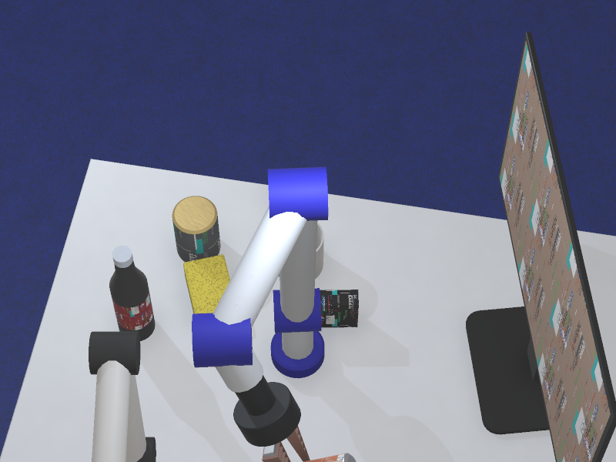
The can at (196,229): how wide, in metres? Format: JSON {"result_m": 0.07}
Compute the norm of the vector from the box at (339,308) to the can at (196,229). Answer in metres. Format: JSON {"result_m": 0.27}
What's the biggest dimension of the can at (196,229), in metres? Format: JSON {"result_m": 0.11}
